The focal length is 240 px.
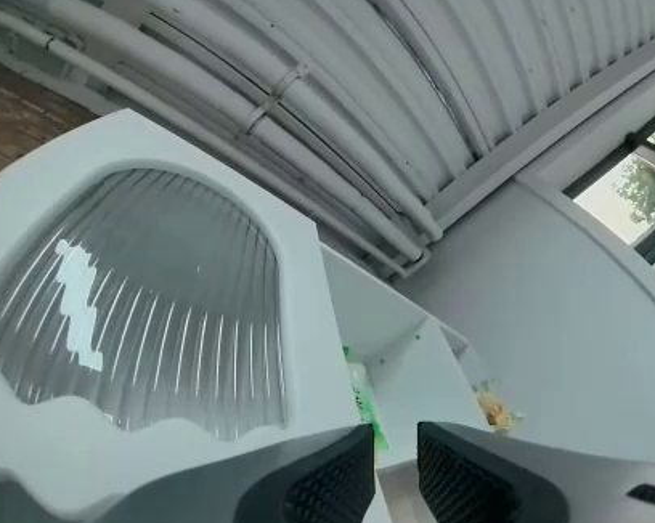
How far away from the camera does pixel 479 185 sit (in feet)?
4.179

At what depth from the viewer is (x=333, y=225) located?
1129 mm

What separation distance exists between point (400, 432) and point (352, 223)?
3.019ft

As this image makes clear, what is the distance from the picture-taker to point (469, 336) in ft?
3.288

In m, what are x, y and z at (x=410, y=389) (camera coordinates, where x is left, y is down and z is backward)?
(-0.196, 0.315, -0.520)

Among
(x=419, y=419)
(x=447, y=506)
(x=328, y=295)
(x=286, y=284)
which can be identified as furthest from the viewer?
(x=419, y=419)

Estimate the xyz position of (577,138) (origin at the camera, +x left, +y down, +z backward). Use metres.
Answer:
(-1.449, -0.871, -0.971)

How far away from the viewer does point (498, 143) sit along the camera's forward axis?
130.4 cm

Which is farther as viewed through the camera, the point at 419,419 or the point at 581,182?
the point at 581,182

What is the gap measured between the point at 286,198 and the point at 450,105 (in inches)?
41.70

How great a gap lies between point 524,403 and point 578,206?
1038 millimetres

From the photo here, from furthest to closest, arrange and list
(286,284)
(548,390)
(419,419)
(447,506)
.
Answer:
(548,390) → (419,419) → (286,284) → (447,506)

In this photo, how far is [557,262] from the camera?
820 millimetres

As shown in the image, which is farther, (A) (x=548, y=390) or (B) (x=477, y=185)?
(B) (x=477, y=185)

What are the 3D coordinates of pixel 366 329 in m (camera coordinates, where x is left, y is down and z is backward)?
(-0.091, 0.162, -0.559)

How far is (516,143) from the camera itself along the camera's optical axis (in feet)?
3.895

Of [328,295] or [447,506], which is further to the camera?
[328,295]

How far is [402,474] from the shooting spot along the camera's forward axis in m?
0.397

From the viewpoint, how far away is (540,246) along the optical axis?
3.037 ft

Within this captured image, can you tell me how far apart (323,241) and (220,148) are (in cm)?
61.1

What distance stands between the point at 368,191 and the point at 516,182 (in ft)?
2.994

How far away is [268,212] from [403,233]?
100.6 centimetres

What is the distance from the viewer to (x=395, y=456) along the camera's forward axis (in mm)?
180
